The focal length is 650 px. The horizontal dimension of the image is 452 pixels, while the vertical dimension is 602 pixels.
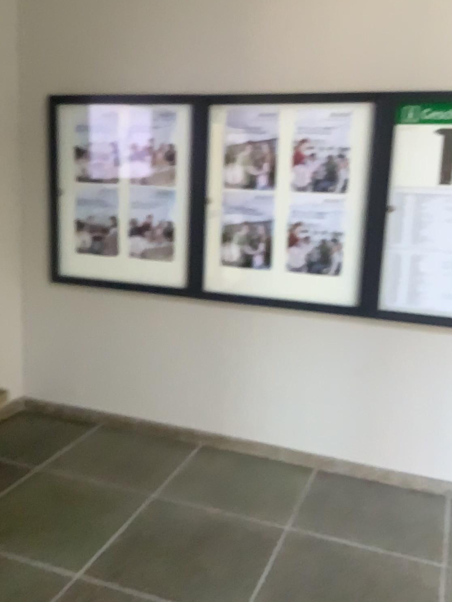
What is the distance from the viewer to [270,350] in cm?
367

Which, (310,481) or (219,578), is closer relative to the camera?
(219,578)

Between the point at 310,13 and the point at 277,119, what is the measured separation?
1.78ft

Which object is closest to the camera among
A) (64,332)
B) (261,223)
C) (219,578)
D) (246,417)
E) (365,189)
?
(219,578)

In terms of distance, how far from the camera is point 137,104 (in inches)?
143

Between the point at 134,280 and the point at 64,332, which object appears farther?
the point at 64,332

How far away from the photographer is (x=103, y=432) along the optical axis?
3920 mm

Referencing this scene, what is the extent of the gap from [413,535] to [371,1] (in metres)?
2.52

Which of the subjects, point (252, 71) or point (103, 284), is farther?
point (103, 284)

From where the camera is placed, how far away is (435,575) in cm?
277

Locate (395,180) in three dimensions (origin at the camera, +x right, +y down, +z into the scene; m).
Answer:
(0.84, -0.60, 3.27)

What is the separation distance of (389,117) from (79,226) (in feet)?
6.24

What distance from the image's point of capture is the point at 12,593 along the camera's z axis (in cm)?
249

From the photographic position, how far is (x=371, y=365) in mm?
3497

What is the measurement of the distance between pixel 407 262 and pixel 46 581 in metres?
2.20

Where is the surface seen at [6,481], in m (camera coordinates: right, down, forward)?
(-1.10, 0.91, 3.29)

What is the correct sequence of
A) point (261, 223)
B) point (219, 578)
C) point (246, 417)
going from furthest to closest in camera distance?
point (246, 417), point (261, 223), point (219, 578)

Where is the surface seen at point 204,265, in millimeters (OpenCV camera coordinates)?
(-124, -199, 3690)

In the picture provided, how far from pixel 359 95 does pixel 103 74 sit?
57.7 inches

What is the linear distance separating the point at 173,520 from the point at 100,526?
13.1 inches

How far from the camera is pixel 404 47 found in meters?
3.13

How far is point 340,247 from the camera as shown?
3.43 metres

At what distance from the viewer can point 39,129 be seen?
3.92 meters
